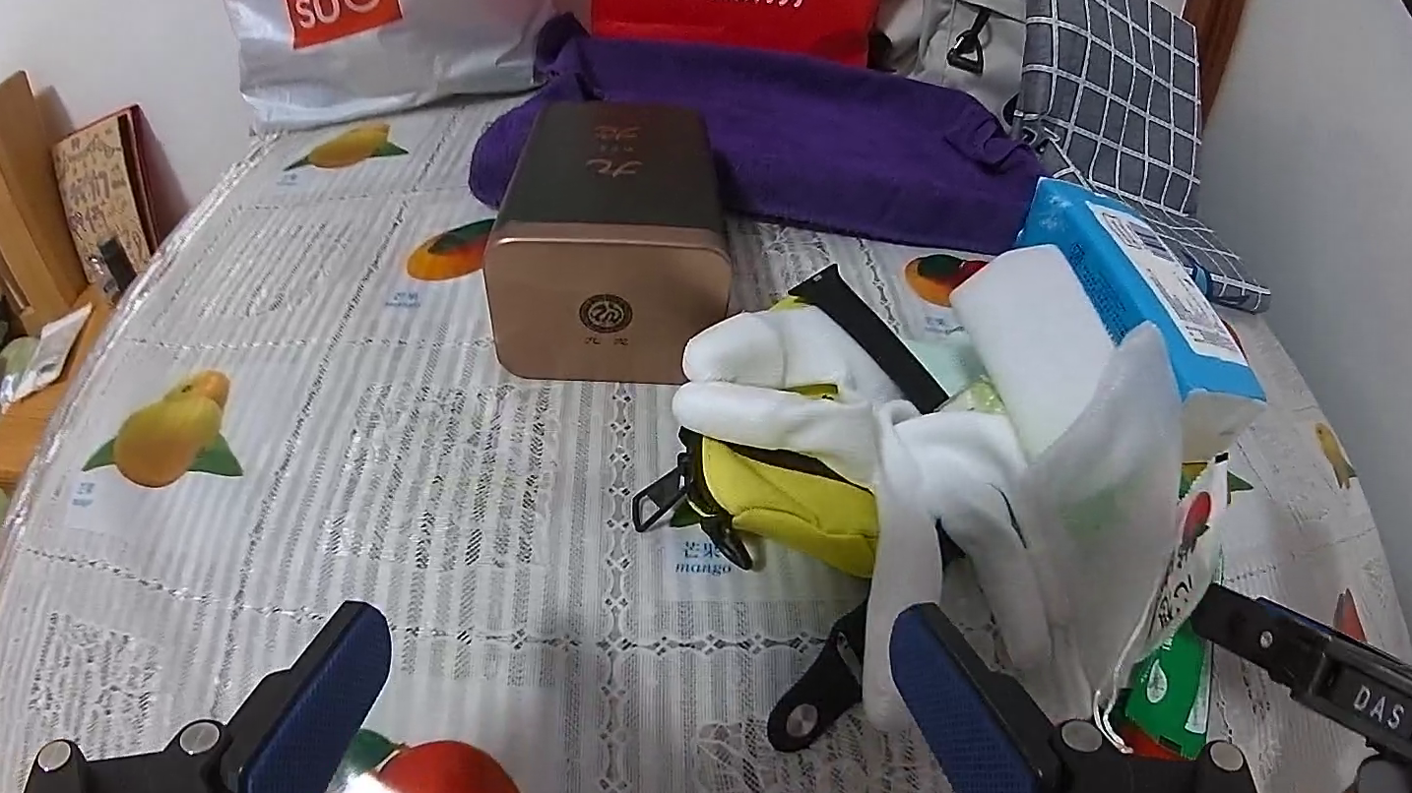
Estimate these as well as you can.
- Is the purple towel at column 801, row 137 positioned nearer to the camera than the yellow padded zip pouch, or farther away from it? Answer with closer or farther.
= farther
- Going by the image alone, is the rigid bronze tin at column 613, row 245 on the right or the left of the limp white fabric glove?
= left
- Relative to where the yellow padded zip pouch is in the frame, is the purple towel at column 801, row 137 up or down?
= up
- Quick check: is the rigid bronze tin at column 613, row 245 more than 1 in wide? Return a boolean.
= True
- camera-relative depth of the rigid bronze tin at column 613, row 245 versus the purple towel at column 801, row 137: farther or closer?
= closer
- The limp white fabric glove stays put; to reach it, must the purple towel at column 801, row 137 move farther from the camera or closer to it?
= closer
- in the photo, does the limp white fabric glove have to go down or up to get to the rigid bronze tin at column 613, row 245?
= up
